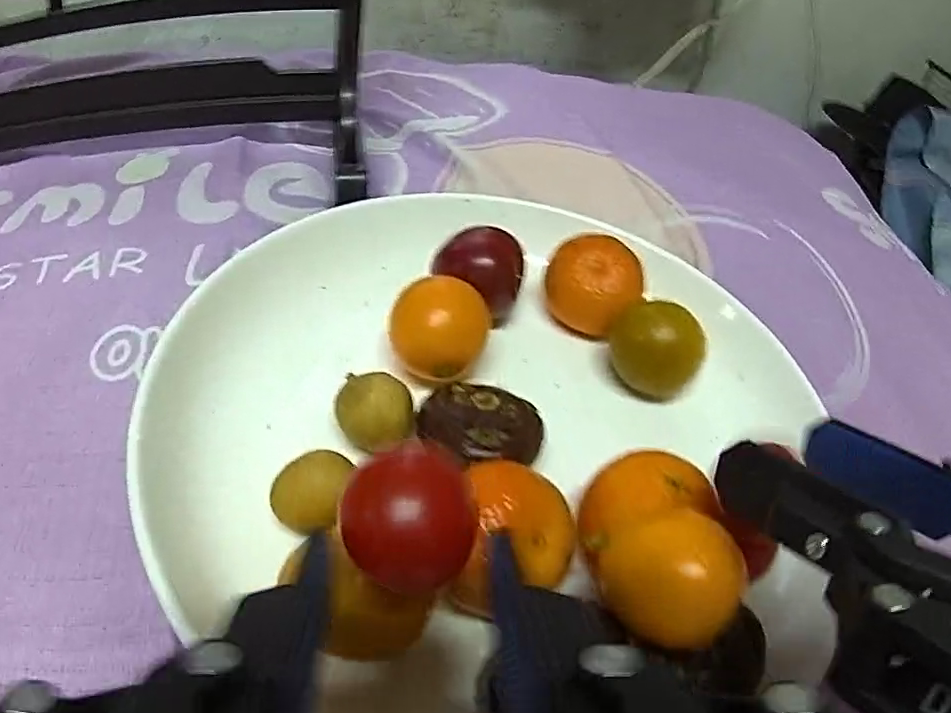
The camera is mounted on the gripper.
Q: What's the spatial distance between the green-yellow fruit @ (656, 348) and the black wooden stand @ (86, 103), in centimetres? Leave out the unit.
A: 33.6
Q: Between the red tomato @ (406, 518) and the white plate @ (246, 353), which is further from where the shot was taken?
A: white plate
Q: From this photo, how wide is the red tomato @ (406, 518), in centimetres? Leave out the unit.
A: 2.6
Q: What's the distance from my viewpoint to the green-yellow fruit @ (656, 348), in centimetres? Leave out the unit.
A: 22.2
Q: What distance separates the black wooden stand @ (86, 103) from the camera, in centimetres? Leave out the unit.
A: 30.4
